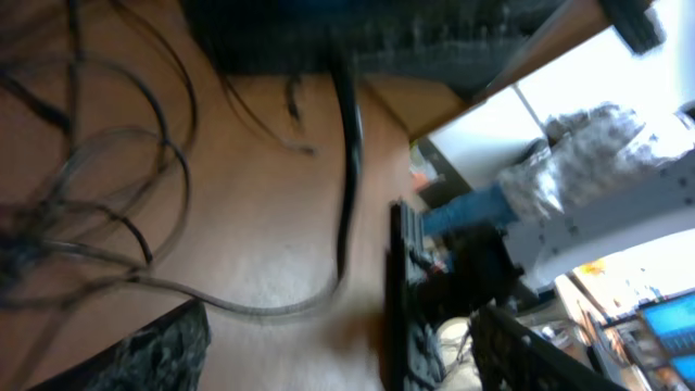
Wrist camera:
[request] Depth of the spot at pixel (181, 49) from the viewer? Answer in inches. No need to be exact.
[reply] around 16 inches
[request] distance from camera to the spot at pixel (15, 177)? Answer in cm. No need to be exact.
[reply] around 22 centimetres
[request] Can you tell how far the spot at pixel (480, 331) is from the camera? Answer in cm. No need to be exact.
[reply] around 9 centimetres
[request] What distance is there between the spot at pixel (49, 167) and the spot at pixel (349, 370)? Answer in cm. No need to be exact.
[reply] around 31 centimetres
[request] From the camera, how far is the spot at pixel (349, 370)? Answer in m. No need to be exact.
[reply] around 0.36 metres
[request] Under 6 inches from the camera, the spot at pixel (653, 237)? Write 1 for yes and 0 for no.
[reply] 0
